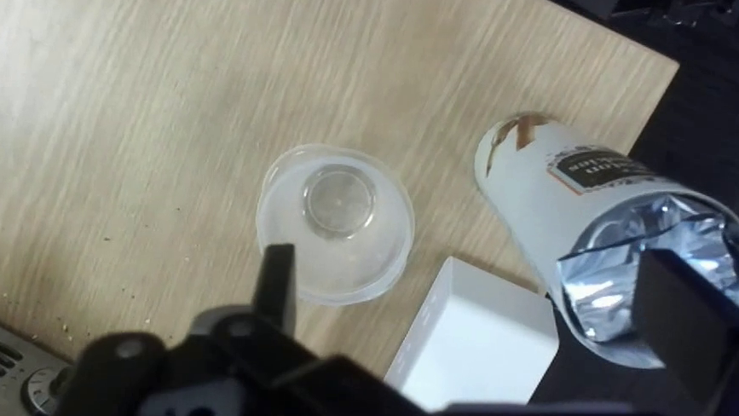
The foil at x=603, y=291 closer than the spot at pixel x=694, y=29? (Use n/a if it's out of view.)
Answer:
Yes.
